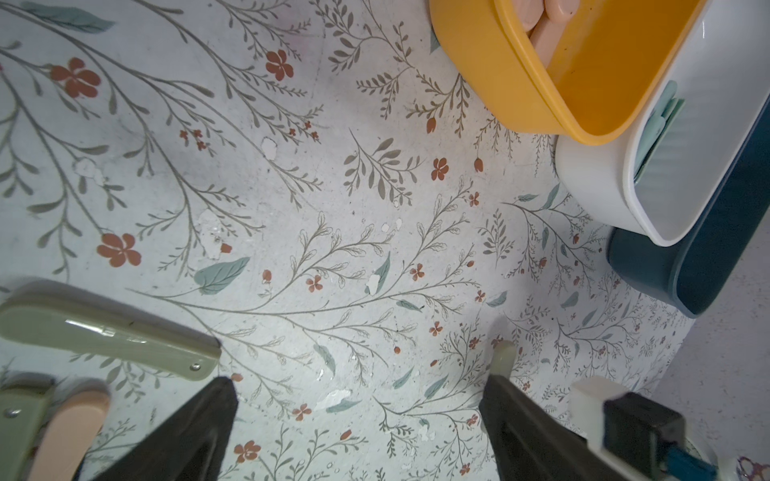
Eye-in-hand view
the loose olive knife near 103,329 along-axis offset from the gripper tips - 4.3 centimeters
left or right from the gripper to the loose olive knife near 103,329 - left
